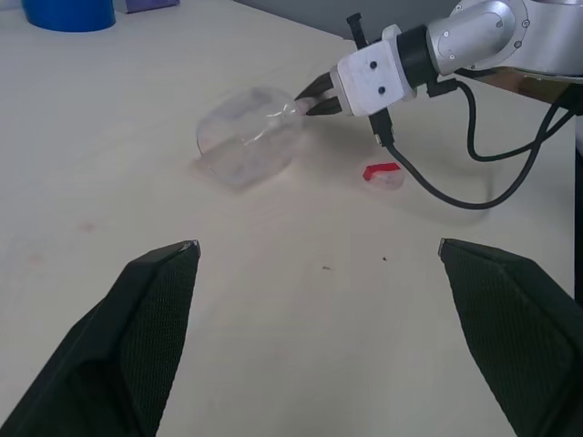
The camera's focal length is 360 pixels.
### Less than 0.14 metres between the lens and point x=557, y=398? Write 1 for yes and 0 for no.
1

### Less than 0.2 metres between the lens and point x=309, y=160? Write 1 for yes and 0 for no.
0

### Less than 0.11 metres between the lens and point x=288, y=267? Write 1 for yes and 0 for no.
0

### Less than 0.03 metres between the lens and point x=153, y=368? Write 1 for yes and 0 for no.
0

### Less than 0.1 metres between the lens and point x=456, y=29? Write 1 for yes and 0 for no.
0

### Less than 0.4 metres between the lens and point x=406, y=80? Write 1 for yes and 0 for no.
1

